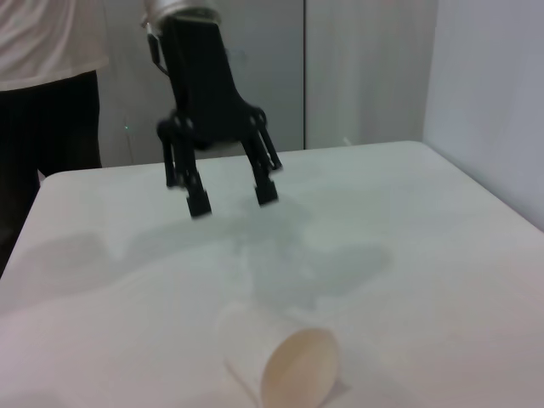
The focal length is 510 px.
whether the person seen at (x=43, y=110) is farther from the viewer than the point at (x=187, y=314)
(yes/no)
Yes.
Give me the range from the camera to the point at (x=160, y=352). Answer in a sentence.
The point at (x=160, y=352) sits about 44.8 cm away.
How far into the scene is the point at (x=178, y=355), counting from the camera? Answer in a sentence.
I'd estimate 44.5 cm.
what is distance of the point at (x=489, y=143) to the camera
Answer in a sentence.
The camera is 72.4 cm from the point at (x=489, y=143).
